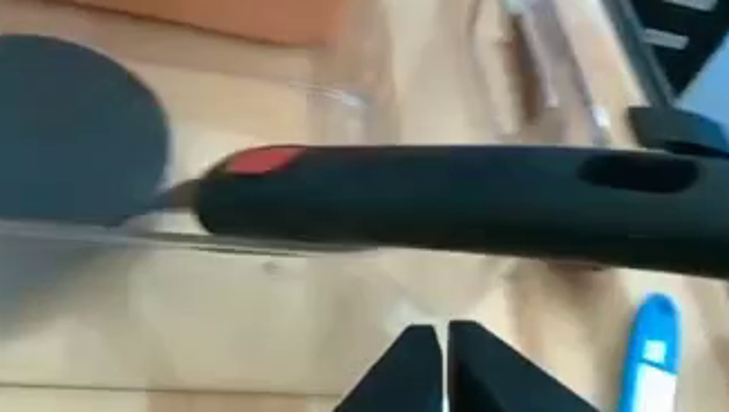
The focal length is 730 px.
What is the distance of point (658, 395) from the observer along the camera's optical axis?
245 millimetres

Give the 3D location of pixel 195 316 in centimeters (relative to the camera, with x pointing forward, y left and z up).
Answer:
(23.0, 5.3, -3.5)

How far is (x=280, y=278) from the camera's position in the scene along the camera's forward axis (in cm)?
24.7

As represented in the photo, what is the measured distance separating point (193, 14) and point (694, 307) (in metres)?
0.245

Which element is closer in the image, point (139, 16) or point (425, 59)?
point (139, 16)

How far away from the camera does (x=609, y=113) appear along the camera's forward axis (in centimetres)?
36.7

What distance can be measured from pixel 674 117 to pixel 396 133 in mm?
154

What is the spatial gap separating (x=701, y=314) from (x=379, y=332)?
0.139m

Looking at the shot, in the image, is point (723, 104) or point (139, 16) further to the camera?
point (723, 104)

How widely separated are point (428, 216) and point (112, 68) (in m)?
0.195

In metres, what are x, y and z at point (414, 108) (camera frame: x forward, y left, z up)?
(0.328, -0.023, 0.044)

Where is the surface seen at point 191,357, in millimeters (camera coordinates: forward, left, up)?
(221, 53, -46)

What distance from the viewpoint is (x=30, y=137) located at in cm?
25.0

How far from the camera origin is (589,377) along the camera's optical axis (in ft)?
0.831

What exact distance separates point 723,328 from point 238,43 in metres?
0.239

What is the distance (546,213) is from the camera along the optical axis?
0.386 ft

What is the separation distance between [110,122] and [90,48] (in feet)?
0.184

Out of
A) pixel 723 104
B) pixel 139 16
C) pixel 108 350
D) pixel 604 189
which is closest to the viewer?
pixel 604 189

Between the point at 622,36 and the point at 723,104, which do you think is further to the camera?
the point at 723,104

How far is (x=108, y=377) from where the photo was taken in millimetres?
210

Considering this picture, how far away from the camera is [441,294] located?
26.1 centimetres

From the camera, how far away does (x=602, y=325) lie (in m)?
0.271

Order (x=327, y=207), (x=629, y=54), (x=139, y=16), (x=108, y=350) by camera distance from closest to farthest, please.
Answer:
(x=327, y=207) < (x=108, y=350) < (x=139, y=16) < (x=629, y=54)
